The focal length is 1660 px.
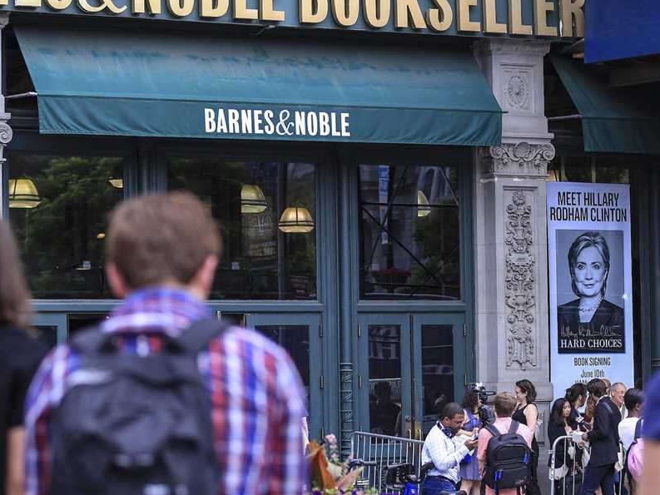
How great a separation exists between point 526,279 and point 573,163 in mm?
1835

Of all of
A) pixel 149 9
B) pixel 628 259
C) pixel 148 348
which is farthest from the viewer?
pixel 628 259

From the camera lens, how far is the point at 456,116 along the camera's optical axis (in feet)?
62.3

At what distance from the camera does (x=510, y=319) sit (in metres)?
19.7

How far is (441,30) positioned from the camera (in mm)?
19232

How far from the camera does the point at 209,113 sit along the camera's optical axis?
17691mm

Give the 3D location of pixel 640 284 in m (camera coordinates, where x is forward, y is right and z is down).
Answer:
(21.29, 3.95, 0.48)

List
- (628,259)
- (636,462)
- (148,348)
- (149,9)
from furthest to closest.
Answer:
(628,259), (149,9), (636,462), (148,348)

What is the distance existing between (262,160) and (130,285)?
15.3 m

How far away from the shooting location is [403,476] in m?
18.2

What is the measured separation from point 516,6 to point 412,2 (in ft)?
4.44

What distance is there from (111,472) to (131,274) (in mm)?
564

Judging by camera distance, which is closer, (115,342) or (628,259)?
(115,342)

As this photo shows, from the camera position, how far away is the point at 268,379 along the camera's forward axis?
3581mm

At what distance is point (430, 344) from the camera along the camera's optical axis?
19.7 metres

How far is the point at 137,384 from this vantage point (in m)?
3.40

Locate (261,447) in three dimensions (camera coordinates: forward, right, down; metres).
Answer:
(3.57, -0.15, 0.43)

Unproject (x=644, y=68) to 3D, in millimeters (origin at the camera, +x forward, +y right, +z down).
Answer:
(19766, 3710, -2112)

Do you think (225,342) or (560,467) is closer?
(225,342)

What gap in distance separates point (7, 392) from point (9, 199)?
13834 mm

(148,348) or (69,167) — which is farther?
(69,167)

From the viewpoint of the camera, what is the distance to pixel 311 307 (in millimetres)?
19100

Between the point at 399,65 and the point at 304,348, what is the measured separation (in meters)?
3.50
